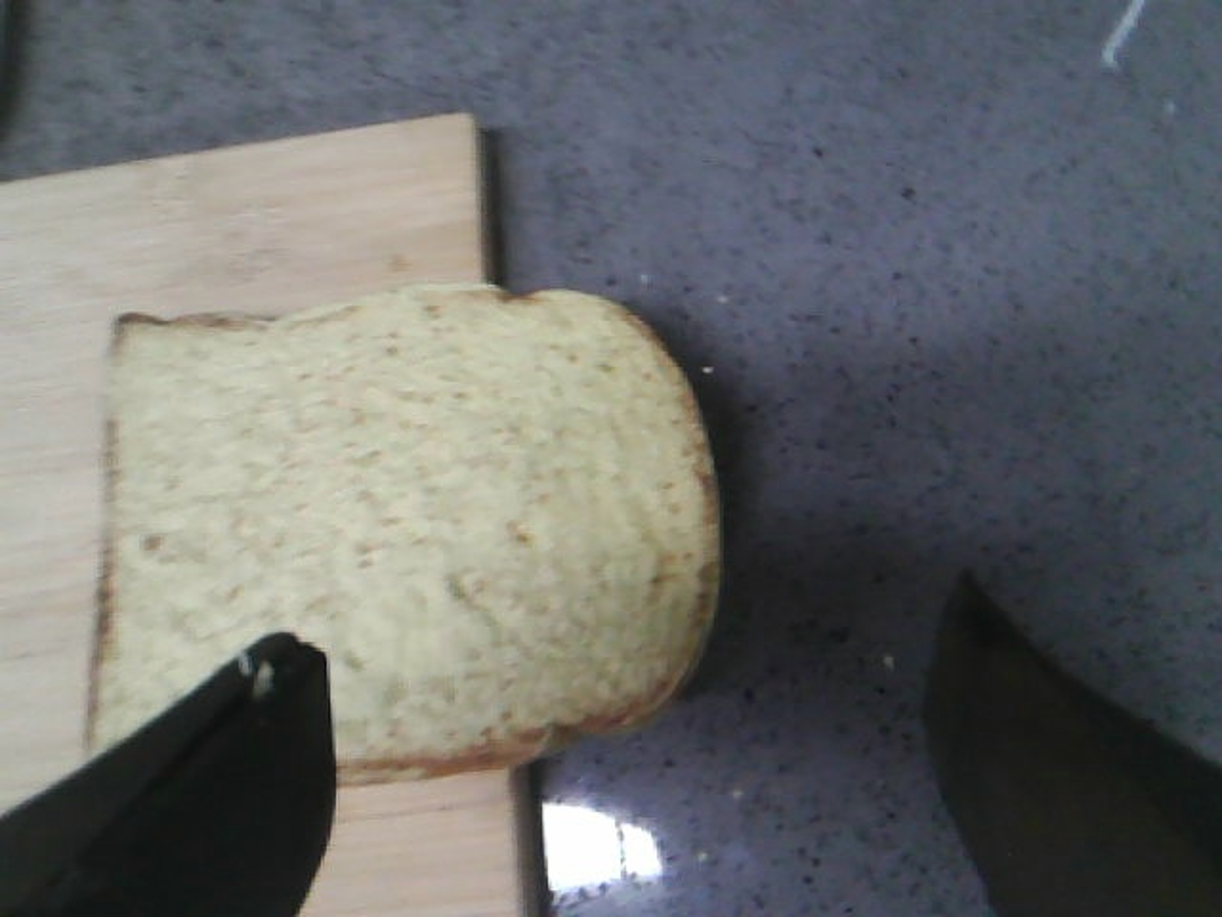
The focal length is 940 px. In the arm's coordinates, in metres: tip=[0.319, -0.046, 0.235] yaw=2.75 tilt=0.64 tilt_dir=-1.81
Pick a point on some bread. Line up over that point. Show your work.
Bread: at (447, 486)
Spot straight below the gripper: (676, 697)
Error right in the picture: about -0.053 m
Error up in the picture: about 0.050 m
Picture right, in the arm's axes = (cos(yaw), sin(yaw)) = (cos(2.75), sin(2.75)) = (-0.924, 0.382)
Picture up, in the arm's axes = (-sin(yaw), cos(yaw)) = (-0.382, -0.924)
Move = error right * picture right + error up * picture up = -0.053 * (-0.924, 0.382) + 0.050 * (-0.382, -0.924) = (0.030, -0.066) m
New position = tip + move = (0.319, -0.046) + (0.030, -0.066) = (0.349, -0.112) m
Length of the move = sqrt(0.030^2 + (-0.066)^2) = 0.072 m
Lined up already (within 0.02 m)? 0.072 >= 0.02, so no
